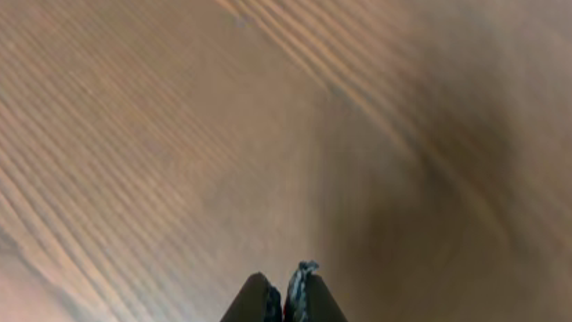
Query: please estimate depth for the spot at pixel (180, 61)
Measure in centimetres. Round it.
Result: ~28 centimetres
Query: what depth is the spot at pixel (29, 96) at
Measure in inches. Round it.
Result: ~11 inches
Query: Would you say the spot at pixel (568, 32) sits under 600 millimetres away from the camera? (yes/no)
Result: yes
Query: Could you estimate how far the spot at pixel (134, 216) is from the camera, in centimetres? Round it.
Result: ~25 centimetres
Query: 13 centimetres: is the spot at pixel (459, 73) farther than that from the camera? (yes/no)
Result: yes
